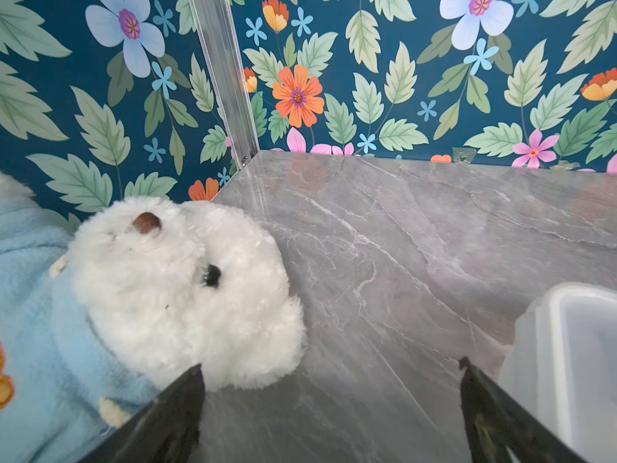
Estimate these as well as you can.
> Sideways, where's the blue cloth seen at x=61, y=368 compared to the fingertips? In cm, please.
12.3 cm left
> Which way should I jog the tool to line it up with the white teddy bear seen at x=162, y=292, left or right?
Left
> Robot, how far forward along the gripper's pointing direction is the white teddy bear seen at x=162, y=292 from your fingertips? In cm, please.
3.9 cm
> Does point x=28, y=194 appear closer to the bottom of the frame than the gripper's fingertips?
No
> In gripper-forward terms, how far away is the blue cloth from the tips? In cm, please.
1.5 cm
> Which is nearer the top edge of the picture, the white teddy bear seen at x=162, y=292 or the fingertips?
The white teddy bear seen at x=162, y=292
